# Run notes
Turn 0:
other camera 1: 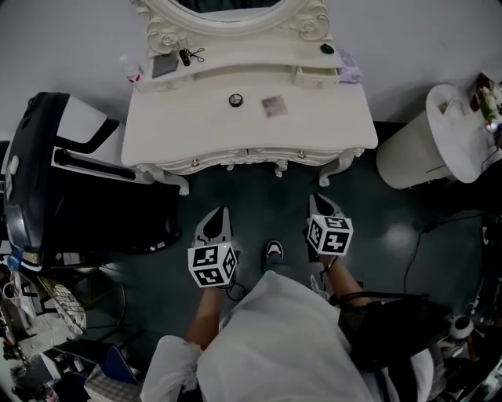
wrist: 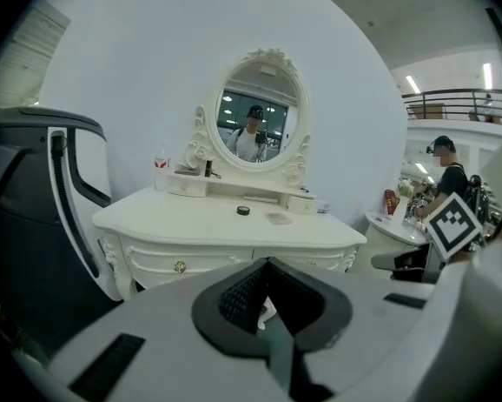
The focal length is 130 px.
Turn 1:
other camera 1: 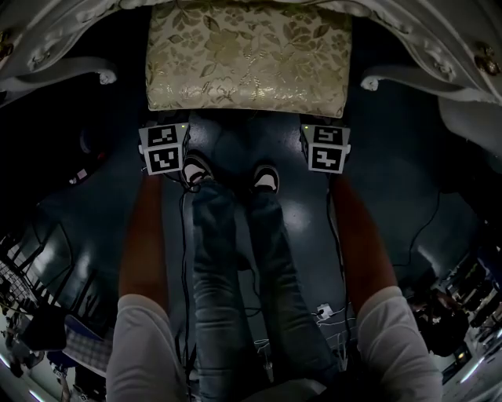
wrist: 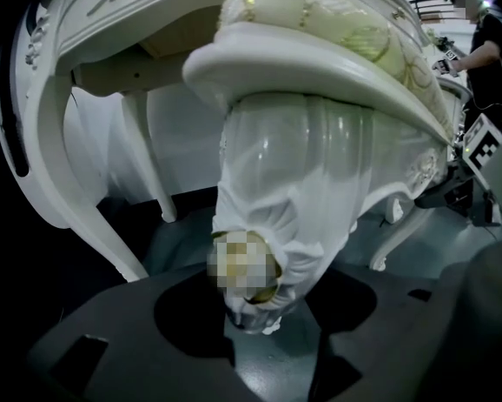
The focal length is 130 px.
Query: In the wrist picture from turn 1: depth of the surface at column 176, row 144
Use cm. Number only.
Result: 50.6
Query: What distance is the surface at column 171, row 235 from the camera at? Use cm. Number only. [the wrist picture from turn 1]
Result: 52.2
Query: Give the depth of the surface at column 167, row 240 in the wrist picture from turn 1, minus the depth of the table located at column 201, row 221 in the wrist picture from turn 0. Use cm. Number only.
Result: 11.0
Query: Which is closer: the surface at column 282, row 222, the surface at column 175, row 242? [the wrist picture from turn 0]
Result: surface at column 175, row 242
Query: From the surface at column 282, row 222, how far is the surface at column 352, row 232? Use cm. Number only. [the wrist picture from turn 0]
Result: 34.4
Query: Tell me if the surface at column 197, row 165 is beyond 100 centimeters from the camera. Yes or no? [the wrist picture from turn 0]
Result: No.
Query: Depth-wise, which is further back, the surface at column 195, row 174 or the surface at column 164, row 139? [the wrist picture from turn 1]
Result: surface at column 195, row 174
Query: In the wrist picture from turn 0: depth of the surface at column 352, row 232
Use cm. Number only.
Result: 48.9
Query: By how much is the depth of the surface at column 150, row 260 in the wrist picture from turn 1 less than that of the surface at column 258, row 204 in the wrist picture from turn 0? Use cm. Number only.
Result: 20.5
